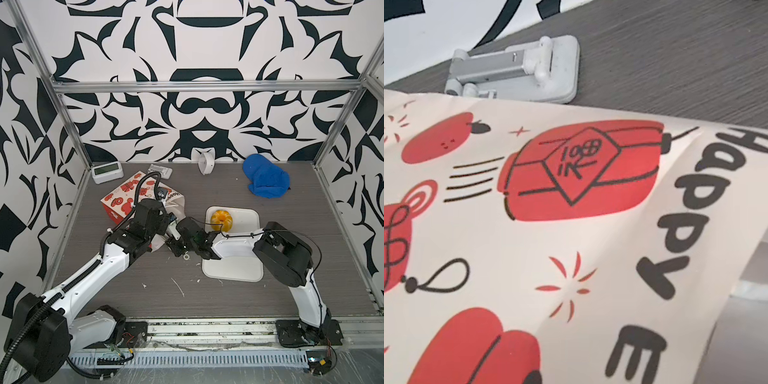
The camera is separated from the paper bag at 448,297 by 0.16 m.
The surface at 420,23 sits 0.49 m from the camera.
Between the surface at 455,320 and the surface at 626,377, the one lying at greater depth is the surface at 455,320.
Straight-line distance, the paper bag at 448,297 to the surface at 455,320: 0.01 m.
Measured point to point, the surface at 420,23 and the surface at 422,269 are 0.38 m apart.
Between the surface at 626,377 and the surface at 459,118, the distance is 0.15 m.
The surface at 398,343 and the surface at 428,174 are 0.07 m apart.
